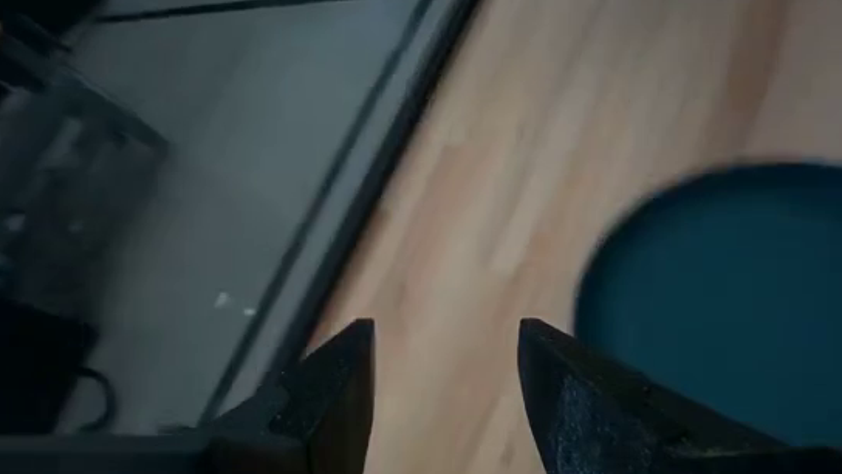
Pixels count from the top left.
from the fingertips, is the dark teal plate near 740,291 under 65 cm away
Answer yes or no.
Yes
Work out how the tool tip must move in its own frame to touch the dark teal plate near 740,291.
18.4 cm right, 6.2 cm down, 17.3 cm forward
